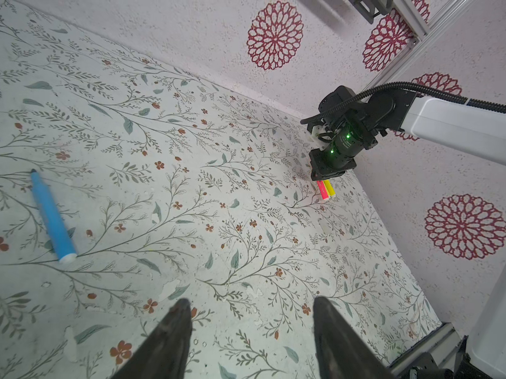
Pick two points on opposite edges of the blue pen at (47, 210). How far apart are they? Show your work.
Real span ~ 12.3 cm
Opposite edges: (31, 170), (69, 262)
Apparent span = sqrt((69 - 31)**2 + (262 - 170)**2) = 100 px
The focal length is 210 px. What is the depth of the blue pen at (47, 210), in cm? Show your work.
Depth = focal length * real span / apparent span = 210 * 12.3 / 100 = 25.8 cm
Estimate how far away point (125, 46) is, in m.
0.53
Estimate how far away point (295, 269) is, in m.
0.41
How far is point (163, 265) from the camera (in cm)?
29.1
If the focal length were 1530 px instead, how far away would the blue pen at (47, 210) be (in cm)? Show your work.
Depth = focal length * real span / apparent span = 1530 * 12.3 / 100 = 188.2 cm
